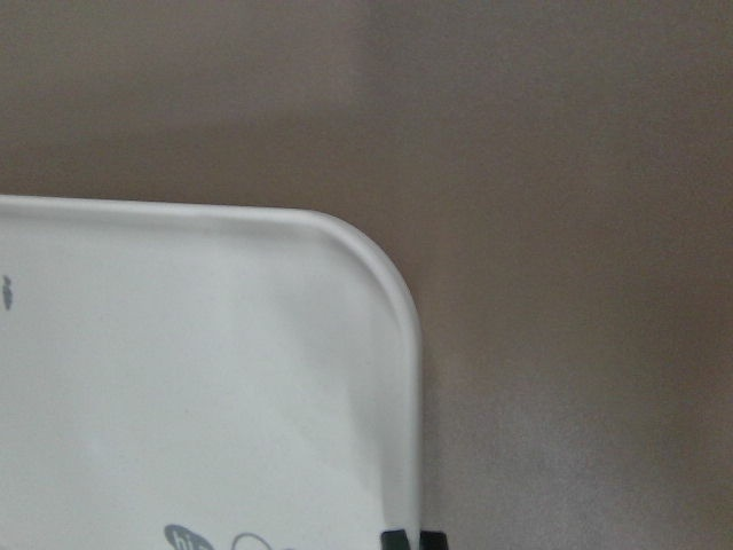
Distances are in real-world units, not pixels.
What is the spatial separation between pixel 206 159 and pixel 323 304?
0.263ft

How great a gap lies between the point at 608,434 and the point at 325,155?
15.9cm

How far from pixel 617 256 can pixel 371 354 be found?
9.9cm

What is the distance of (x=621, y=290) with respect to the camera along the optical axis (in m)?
0.196

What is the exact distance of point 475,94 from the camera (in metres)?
0.192

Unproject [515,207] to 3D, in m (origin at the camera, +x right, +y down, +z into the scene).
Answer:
(0.055, -0.024, 0.199)

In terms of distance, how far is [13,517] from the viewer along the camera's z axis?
28.1 cm

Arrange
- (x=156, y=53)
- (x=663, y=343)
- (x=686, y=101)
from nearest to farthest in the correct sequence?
(x=686, y=101), (x=663, y=343), (x=156, y=53)

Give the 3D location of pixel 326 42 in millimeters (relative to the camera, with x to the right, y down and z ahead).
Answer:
(-16, -88, 201)

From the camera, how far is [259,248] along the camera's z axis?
0.218 metres

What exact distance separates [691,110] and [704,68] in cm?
1.4

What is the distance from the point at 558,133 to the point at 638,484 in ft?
0.469

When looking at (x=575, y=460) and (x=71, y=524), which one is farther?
(x=71, y=524)

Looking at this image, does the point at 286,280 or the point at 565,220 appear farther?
the point at 286,280

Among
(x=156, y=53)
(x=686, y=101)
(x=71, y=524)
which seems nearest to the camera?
(x=686, y=101)

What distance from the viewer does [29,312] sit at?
25.6cm

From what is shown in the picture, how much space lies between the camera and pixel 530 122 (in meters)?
0.190

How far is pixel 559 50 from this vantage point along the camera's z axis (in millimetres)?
182

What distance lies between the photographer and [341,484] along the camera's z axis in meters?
0.223

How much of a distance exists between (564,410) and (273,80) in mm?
176

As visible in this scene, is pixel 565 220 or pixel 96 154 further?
pixel 96 154

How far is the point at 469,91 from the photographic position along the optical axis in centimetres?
19.3

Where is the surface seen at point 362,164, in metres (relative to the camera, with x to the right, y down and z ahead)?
(-0.002, -0.043, 0.209)
